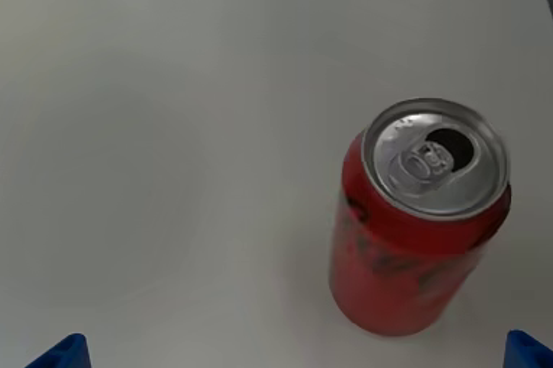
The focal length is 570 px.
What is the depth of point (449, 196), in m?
0.207
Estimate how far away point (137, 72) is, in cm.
39.6
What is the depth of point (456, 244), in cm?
20.7
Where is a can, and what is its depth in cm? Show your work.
Position in the image: (419, 199)
Edge pixels: (338, 207), (497, 229)
Apparent span = sqrt((497 - 338)^2 + (229 - 207)^2) = 161 px
Physical span: about 6.2 cm
Distance = focal length * physical span / apparent span = 570 * 6.2 / 161 = 22.0 cm
